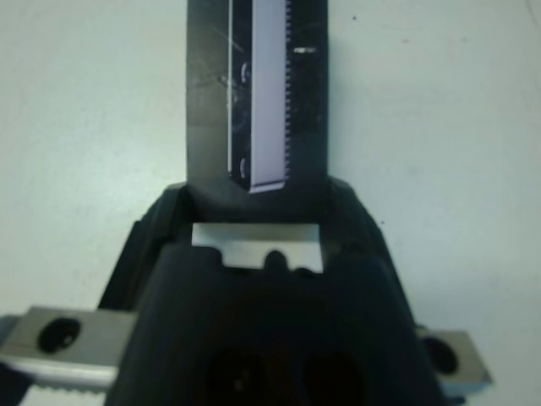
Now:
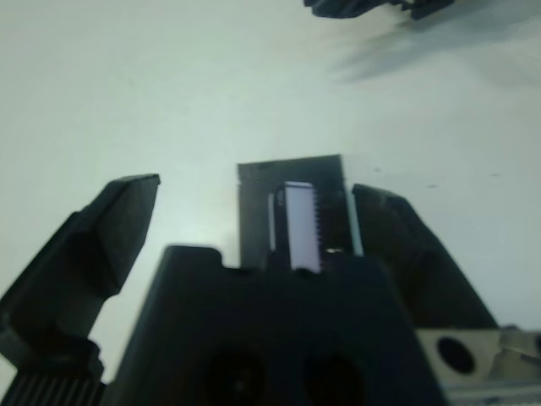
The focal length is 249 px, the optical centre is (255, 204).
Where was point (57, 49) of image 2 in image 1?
out of view
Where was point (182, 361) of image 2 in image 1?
on the gripper
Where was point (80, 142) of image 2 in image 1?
out of view
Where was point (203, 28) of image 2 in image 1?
out of view
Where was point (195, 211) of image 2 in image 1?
[125, 52]
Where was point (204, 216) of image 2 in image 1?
[137, 59]
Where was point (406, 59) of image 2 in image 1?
out of view
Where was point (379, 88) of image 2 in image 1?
out of view
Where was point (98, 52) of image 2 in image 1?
out of view
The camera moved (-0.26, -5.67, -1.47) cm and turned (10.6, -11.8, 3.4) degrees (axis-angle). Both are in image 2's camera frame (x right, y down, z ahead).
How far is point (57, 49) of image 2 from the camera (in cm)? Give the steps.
Same point in image 1: out of view, so can't triangulate
Estimated depth ≈ 29.6 cm
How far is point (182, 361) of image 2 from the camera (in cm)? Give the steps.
Same point in image 1: it moves with the camera, so can't triangulate
Estimated depth ≈ 3.9 cm
